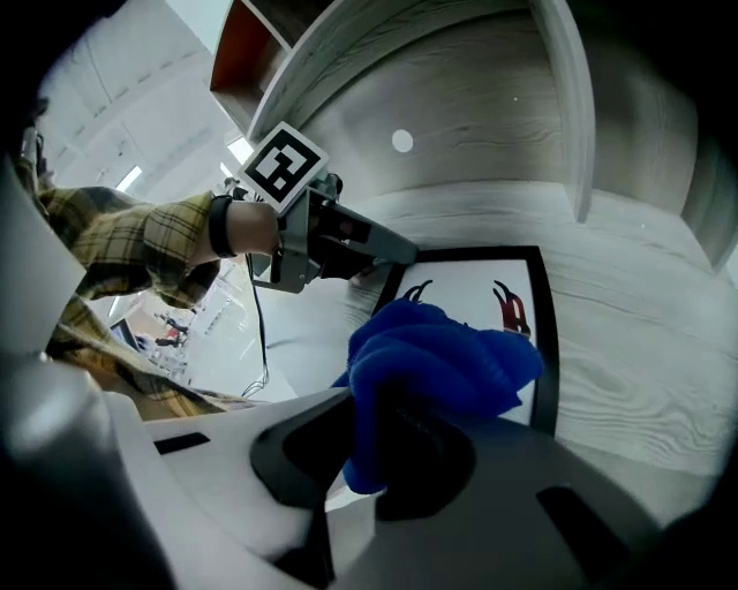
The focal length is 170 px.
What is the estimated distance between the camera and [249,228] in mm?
147

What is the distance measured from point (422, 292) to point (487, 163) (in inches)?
11.76

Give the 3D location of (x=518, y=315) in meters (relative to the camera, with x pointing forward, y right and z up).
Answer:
(0.113, 0.117, -0.013)

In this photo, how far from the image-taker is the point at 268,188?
12.0 cm

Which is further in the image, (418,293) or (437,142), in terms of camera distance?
(437,142)

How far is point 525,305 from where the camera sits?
11.3 centimetres

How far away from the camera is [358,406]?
0.299 feet

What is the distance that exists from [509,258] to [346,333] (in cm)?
19.1

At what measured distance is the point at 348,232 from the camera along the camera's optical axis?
0.526 feet

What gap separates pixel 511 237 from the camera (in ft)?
0.539

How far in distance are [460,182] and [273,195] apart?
1.155ft

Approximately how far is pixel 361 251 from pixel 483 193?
254 millimetres

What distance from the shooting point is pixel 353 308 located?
0.217 meters

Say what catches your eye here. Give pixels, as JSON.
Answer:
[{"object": "bunched blue cloth", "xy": [438, 358]}]

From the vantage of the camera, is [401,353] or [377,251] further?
[377,251]

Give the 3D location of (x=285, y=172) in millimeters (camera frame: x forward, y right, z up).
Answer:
(117, -69, 104)

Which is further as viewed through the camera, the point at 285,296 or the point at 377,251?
the point at 285,296

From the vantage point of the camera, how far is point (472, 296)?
0.143 m
